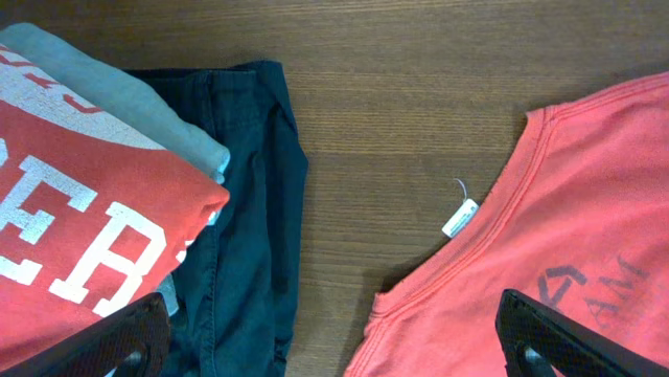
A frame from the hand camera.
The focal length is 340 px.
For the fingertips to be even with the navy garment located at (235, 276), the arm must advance 4.4 inches.
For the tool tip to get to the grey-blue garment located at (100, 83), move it 5.7 inches left, 1.6 inches up and 5.7 inches forward.
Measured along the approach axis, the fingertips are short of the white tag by 6.2 inches.
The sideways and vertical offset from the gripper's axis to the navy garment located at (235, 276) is 2.7 inches left and 3.3 inches down.
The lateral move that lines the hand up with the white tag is 4.0 inches right.
